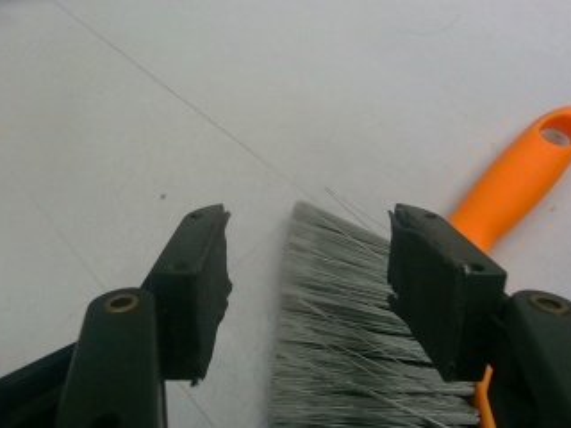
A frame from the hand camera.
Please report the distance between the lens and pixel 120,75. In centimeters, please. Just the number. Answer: 22.7
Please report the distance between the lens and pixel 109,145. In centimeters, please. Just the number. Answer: 19.8
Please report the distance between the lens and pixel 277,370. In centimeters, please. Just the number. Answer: 14.1
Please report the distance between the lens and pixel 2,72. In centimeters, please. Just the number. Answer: 23.0
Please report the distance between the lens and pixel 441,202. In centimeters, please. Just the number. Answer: 18.0
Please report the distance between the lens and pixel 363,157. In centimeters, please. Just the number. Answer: 19.4
